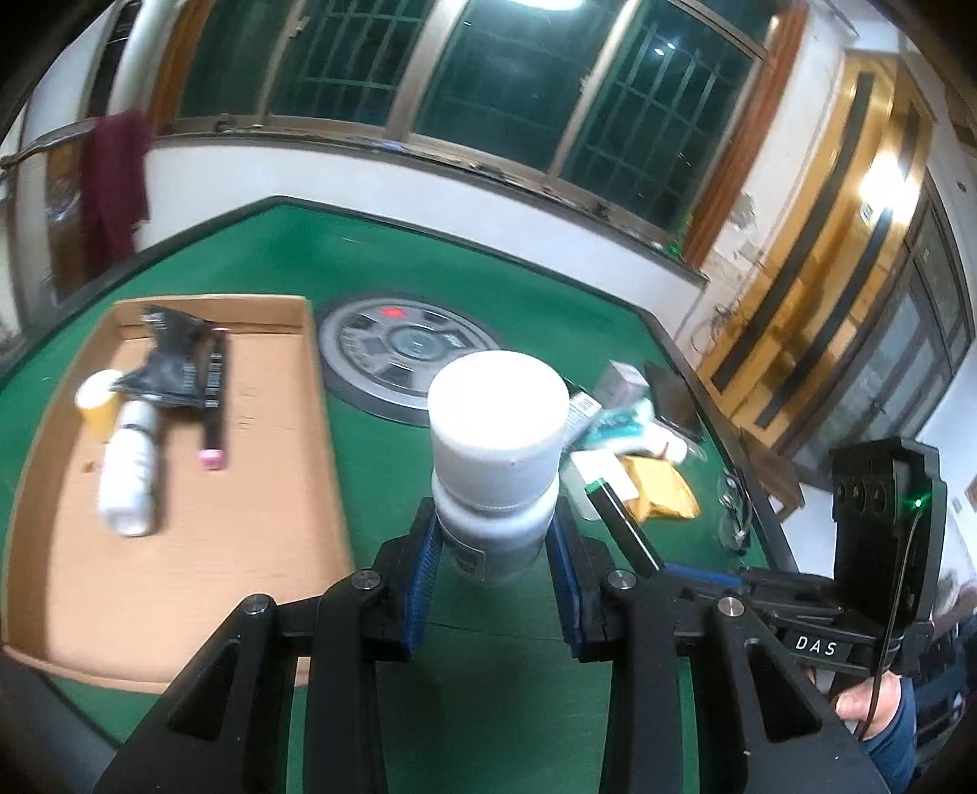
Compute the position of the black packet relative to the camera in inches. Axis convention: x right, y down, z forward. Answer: (-8.7, -2.3, 7.5)
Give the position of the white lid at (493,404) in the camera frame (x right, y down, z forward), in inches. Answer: (0.0, -0.1, 3.1)
